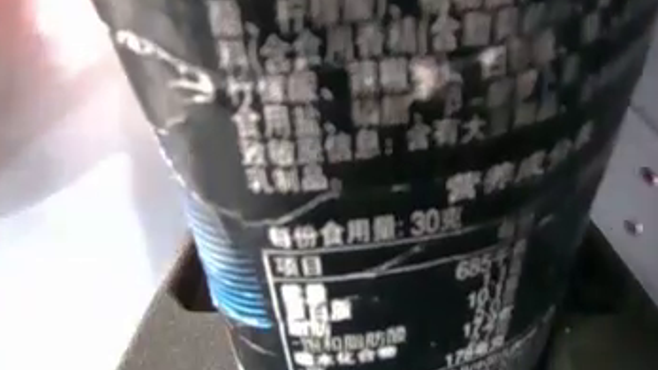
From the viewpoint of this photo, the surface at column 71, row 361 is 21.9 cm away.
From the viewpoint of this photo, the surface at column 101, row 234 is 24.9 cm away.
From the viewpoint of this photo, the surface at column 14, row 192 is 26.8 cm away.
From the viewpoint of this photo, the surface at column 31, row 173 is 27.4 cm away.
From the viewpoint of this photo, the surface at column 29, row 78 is 31.4 cm away.
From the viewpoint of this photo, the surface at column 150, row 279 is 23.3 cm away.
